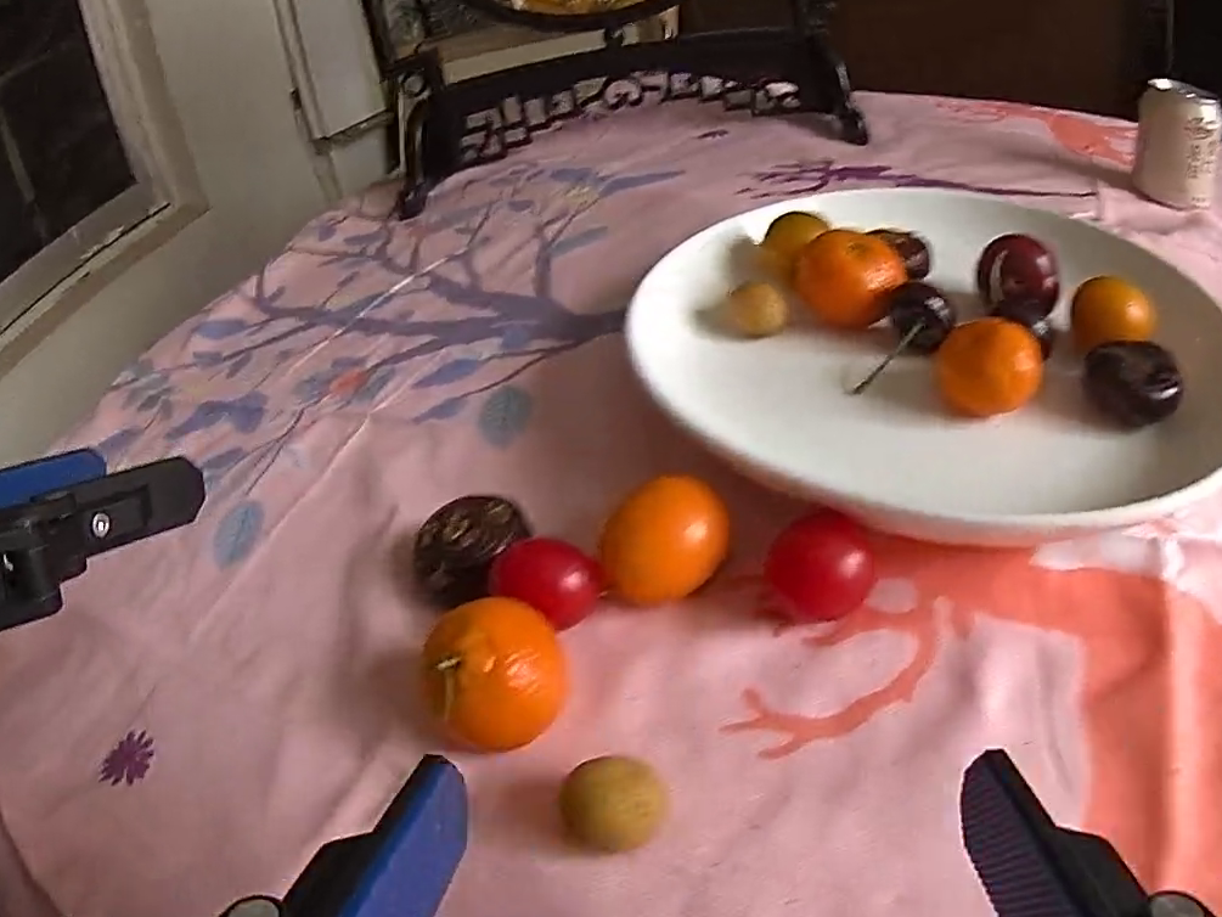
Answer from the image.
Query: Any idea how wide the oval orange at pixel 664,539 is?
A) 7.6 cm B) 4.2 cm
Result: B
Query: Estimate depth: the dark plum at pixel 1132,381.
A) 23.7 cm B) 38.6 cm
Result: A
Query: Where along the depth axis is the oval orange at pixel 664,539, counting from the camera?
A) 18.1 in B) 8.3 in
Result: B
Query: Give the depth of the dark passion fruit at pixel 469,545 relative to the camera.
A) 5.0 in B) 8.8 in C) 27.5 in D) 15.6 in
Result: B
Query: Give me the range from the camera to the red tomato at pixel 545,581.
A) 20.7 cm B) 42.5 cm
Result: A
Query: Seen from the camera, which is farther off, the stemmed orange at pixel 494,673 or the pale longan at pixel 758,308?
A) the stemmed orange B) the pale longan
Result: B
